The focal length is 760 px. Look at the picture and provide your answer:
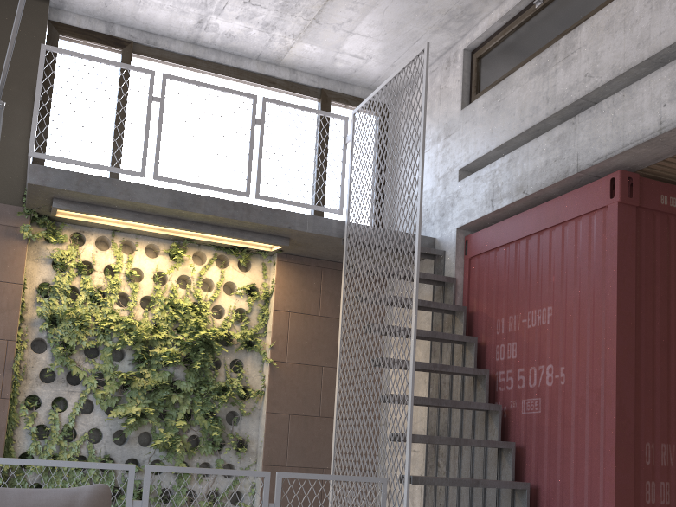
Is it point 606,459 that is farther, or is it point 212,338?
point 212,338

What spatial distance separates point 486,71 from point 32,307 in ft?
15.2

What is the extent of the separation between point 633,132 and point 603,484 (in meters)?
2.32

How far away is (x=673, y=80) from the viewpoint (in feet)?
16.2

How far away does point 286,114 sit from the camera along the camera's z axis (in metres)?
8.15

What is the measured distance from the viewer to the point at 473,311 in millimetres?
6733

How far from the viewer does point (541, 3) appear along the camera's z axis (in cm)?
654

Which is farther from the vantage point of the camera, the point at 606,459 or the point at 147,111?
the point at 147,111

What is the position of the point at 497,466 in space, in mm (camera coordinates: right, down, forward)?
(1245, 1661, 5808)

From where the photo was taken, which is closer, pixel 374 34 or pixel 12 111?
pixel 12 111

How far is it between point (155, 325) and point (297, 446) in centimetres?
179

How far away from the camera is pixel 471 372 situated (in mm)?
6108

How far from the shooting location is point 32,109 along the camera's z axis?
6968 millimetres

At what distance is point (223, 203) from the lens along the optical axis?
6.57m

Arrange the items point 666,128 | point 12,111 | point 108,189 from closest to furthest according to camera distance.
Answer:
point 666,128
point 108,189
point 12,111

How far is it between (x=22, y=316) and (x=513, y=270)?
4.25 m

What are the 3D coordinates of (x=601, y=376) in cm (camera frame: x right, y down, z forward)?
(179, 84, 515)

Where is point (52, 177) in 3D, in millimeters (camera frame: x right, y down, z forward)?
(-2254, -591, 6039)

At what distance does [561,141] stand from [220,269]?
3.39 meters

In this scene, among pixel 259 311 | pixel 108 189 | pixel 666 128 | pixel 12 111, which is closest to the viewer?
pixel 666 128

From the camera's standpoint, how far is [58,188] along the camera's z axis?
19.8 ft

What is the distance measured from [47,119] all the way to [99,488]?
5.33 meters

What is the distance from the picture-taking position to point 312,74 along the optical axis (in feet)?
27.4
